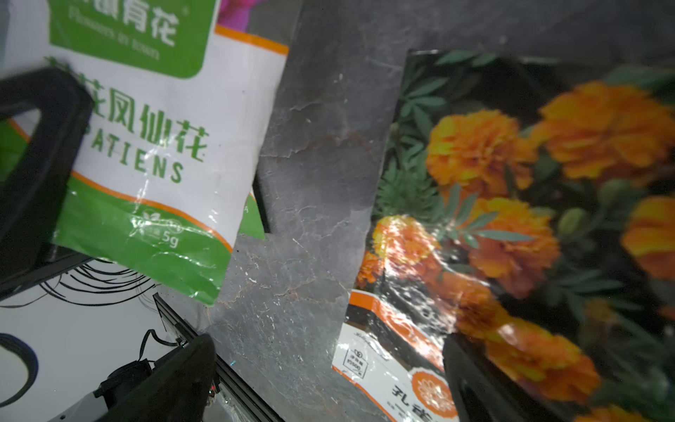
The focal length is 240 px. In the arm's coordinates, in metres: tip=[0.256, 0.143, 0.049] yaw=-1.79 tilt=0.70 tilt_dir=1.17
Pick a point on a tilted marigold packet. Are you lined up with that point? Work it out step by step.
Tilted marigold packet: pixel (493, 219)
Going straight down, the gripper lands at: (378, 295)
Gap right in the picture: about 0.040 m
Gap up in the picture: about 0.051 m
Picture right, in the arm's axes = (cos(yaw), sin(yaw)) = (cos(-1.79), sin(-1.79)) = (-0.217, -0.976)
Picture up, in the arm's axes = (-sin(yaw), cos(yaw)) = (0.976, -0.217)
Move = gap right * picture right + gap up * picture up = 0.040 * (-0.217, -0.976) + 0.051 * (0.976, -0.217) = (0.041, -0.050) m
New position = tip + move = (0.256, 0.143) + (0.041, -0.050) = (0.297, 0.093) m
Distance to move = sqrt(0.041^2 + (-0.050)^2) = 0.065 m
Lined up (within 0.02 m)? 0.065 >= 0.02, so no
